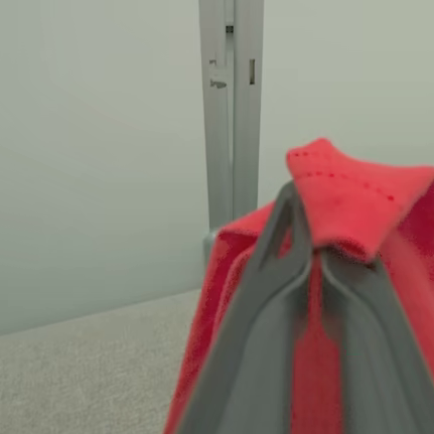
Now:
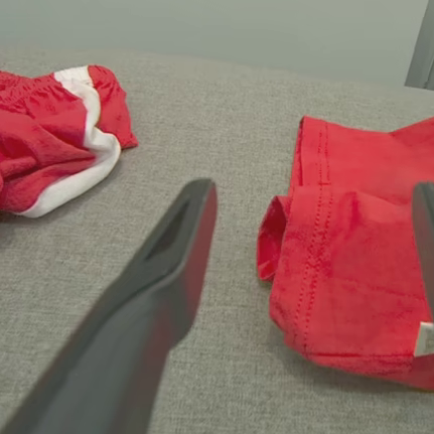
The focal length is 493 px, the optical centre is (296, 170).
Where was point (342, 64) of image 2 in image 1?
[137, 231]
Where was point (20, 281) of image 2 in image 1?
out of view
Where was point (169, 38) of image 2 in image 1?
out of view
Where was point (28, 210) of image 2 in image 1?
out of view
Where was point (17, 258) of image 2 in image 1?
out of view
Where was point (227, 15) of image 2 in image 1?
out of view
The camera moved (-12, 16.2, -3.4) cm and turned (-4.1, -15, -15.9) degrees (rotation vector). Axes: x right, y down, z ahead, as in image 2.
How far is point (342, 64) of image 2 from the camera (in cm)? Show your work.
Same point in image 1: (137, 231)
Lens distortion: small
Corrected for the turn = (137, 231) rotated by (4.1, 15, 15.9) degrees = (265, 167)
Shift in y = 167 - 64 = 103 px
Pixels from centre = 167 - 170 = -3 px
Depth = (focal length · move down - pixels from centre · move ahead) / shift = (493 · 16.2 - (-3) · (-3.4)) / 103 = (7986.6 - 10.2) / 103 = 7976.4 / 103 = 77.4 cm
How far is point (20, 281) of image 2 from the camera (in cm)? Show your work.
Same point in image 1: out of view, so can't triangulate
Estimated depth ≈ 21.9 cm
